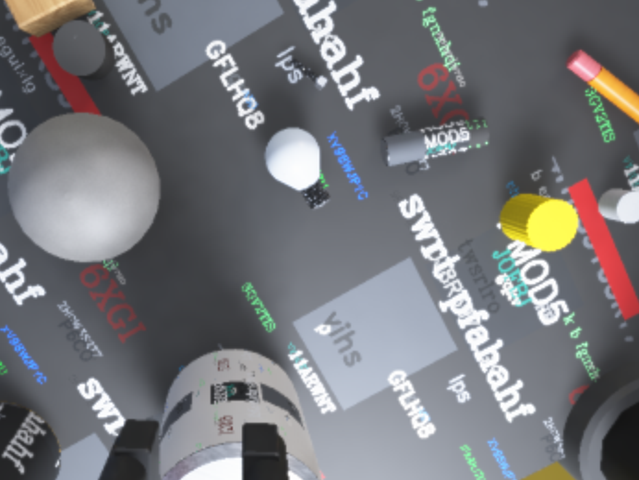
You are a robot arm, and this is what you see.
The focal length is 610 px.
Find the depth of the battery at (434, 141). No need to be exact. Spell it out. Answer: three hundred twelve millimetres
Find the depth of the bolt at (311, 74). No need to be exact. Spell it out. Answer: three hundred five millimetres
Find the depth of the bulb at (298, 165). No need to be exact. Spell it out. Answer: two hundred ninety-one millimetres
Find the depth of the spot at (438, 120). No need to be exact. Spell it out. Answer: three hundred twenty-five millimetres
Find the depth of the ball at (84, 187). No need to be exact. Spell it out. Answer: two hundred thirty-seven millimetres
Find the depth of the cylinder at (84, 50). No need to be exact. Spell it out. Answer: two hundred sixty-four millimetres
Between the can at (217, 421) and the spot at (460, 327), which is further from where the shot was taken? Answer: the spot at (460, 327)
